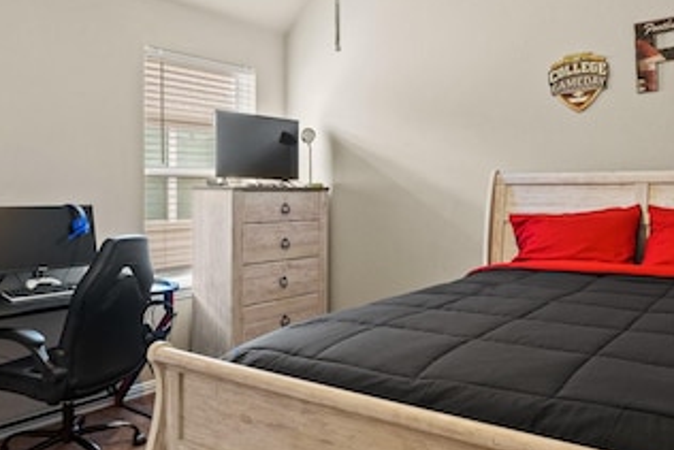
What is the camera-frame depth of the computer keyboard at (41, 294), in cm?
279.4
